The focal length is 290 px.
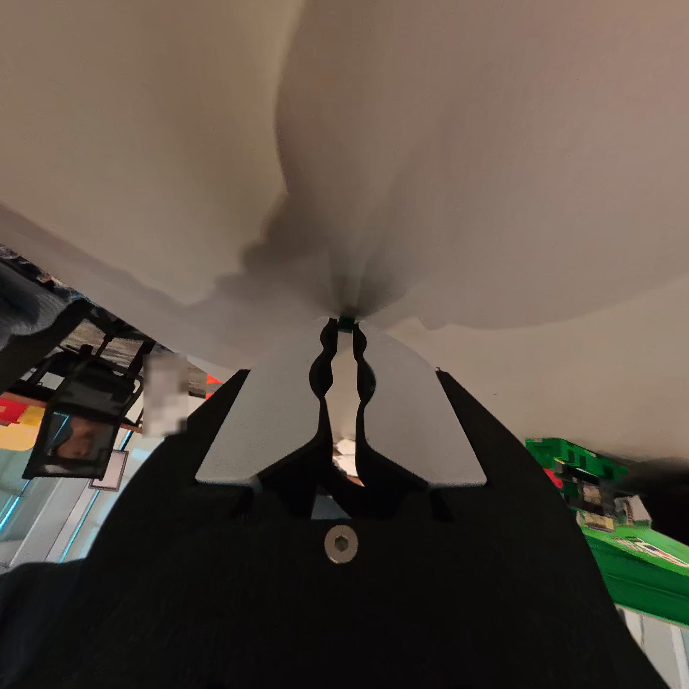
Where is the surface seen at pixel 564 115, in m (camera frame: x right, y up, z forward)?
(0.044, 0.046, 0.058)

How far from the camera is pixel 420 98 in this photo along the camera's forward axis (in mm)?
61

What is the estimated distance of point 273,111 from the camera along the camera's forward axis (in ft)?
0.227

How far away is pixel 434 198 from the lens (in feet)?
0.261

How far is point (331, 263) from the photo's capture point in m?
0.114

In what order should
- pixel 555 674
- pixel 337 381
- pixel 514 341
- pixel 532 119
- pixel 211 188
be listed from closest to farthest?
pixel 555 674 → pixel 532 119 → pixel 211 188 → pixel 514 341 → pixel 337 381

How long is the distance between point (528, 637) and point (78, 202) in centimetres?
18.0

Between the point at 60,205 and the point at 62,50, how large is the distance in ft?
0.241

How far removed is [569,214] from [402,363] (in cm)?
6.0

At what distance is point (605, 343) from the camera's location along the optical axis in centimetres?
11.8

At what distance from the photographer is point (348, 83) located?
61mm

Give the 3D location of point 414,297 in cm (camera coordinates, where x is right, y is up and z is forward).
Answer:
(2.9, 1.9, 12.0)

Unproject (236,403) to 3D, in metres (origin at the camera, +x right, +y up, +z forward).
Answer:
(-0.031, -0.017, 0.082)

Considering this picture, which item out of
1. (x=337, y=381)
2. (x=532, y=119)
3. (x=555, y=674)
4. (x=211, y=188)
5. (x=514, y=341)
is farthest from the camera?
(x=337, y=381)

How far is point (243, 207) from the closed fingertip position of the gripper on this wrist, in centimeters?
6.7

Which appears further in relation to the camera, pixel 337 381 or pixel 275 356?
pixel 337 381

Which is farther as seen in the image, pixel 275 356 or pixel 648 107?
pixel 275 356

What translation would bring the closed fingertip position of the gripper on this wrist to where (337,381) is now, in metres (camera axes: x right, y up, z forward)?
(-0.006, -0.042, 0.105)

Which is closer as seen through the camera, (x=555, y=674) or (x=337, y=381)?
(x=555, y=674)

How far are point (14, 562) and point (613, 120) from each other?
6.429 meters

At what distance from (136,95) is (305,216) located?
50mm

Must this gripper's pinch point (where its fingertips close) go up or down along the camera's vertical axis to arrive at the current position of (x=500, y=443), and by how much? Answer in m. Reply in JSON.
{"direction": "down", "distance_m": 0.034}

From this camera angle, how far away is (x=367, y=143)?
0.071m

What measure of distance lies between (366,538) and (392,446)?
2.4cm

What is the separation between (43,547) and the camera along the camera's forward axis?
13.240ft

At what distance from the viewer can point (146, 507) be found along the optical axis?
0.190 feet

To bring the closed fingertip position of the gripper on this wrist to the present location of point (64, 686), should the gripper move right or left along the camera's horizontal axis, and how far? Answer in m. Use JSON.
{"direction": "left", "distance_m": 0.035}
